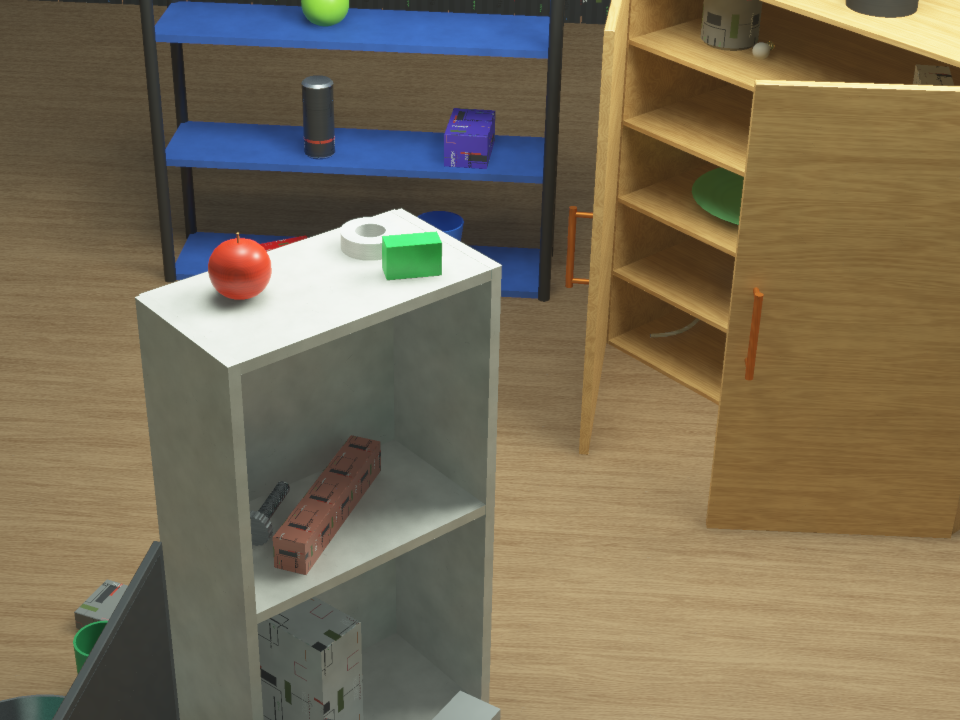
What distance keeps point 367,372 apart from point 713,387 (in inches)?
35.78

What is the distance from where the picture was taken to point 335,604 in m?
1.968

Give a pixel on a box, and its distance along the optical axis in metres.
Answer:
(326,505), 1.730 metres

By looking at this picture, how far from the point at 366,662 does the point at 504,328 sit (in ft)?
2.886

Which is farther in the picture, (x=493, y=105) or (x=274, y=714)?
(x=493, y=105)

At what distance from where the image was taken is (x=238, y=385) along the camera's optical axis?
1.497m

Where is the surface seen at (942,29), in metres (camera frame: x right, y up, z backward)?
(0.603, 0.431, -2.126)

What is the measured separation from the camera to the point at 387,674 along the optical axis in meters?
1.999

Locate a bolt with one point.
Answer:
(266, 513)

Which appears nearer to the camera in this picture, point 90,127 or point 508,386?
point 508,386

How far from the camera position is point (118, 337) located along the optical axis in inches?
106.86

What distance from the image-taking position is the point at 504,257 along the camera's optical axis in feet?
9.717

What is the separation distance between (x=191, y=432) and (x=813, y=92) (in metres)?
0.863

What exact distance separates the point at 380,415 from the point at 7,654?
1.917 feet

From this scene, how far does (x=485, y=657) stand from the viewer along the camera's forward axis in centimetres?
192.3

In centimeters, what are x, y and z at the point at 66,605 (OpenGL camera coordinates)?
(-53.7, -31.9, -212.0)

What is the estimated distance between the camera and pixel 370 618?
202.1 cm

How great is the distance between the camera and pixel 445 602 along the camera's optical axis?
6.381ft

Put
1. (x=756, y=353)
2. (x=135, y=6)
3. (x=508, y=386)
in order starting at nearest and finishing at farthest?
(x=756, y=353)
(x=508, y=386)
(x=135, y=6)
